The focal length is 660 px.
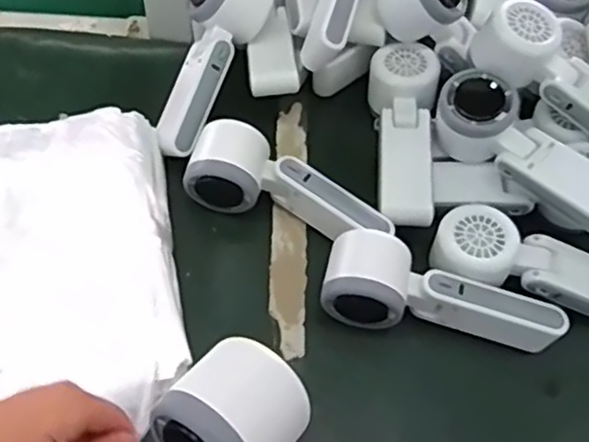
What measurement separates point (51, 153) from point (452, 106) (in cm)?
30.3

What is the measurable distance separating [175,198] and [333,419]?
8.15 inches

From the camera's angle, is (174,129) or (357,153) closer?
(174,129)

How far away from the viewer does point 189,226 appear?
1.692 ft

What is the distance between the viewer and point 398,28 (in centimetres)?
55.0

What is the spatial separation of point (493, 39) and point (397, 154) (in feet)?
0.379

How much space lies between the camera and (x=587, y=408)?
1.531 feet

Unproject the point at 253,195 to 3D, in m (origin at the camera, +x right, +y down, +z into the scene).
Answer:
(-0.032, -0.020, 0.505)

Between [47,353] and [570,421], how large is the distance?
13.82 inches

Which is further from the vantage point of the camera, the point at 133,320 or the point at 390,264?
the point at 390,264

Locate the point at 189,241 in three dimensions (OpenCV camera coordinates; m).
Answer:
(-0.082, 0.016, 0.510)

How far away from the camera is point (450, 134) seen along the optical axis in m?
0.534

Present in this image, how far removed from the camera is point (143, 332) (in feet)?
1.355

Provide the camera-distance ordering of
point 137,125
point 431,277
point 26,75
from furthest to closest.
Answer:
point 26,75
point 137,125
point 431,277

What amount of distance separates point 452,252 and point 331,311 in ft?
0.318

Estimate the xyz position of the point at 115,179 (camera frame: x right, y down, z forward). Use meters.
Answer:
(-0.131, -0.030, 0.477)

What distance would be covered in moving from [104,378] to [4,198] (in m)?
0.151

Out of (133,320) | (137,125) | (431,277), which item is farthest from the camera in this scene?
(137,125)

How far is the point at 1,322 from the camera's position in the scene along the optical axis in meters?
0.410

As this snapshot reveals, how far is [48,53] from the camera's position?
0.577 metres

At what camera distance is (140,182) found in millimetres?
481

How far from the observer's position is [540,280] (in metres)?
0.475
